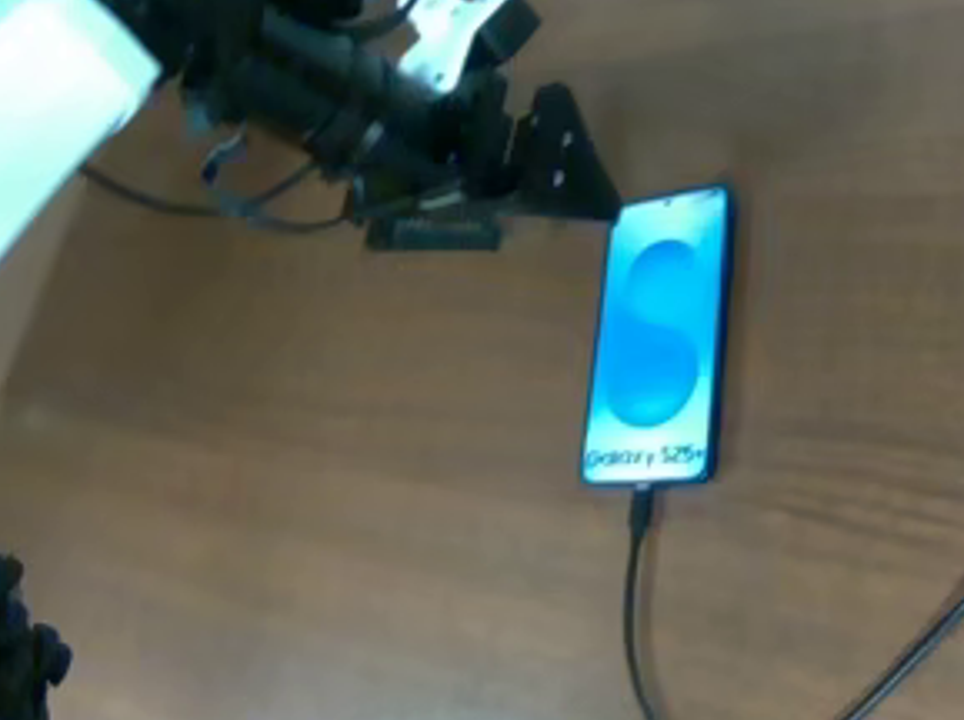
[request] Range to the phone? No need to be exact.
[reply] About 23 inches from the camera.
[request] Length of the phone (longest side)? No need to be exact.
[reply] Maybe 6 inches.
